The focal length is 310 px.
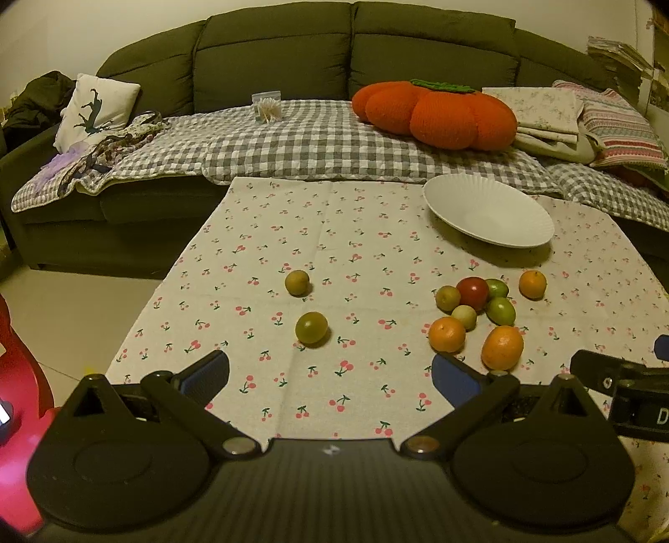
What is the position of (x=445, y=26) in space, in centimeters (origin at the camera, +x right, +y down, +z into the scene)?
(39.4, -86.9, 74.4)

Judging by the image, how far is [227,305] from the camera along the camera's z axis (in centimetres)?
33.2

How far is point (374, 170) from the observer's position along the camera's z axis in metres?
0.531

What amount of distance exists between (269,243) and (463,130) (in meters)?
0.401

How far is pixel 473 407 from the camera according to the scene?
7.3cm

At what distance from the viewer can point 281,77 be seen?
89.0cm

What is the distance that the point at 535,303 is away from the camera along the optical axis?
31.8 centimetres

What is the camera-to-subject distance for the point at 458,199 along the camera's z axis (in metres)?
0.465

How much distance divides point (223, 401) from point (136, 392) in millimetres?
181

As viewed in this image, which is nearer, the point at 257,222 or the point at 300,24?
the point at 257,222

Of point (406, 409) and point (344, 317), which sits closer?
point (406, 409)

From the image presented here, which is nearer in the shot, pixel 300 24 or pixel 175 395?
pixel 175 395

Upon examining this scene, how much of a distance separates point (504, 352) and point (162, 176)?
0.676 meters

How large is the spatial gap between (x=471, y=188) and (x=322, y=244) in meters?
0.285

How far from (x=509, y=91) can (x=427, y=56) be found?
0.299 metres

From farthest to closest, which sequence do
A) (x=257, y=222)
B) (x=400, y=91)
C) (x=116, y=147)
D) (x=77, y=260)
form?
(x=77, y=260) → (x=116, y=147) → (x=400, y=91) → (x=257, y=222)

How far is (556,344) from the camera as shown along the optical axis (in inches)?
10.56

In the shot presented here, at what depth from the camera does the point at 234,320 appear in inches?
12.47

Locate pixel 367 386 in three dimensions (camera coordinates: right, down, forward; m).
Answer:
(0.032, 0.092, 0.258)

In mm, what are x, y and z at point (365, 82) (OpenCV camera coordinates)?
(117, -671, 894)

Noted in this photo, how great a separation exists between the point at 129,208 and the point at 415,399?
73.4 cm

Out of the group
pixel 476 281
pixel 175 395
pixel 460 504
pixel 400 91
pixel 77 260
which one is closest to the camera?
pixel 460 504

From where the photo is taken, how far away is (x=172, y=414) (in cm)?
6.9
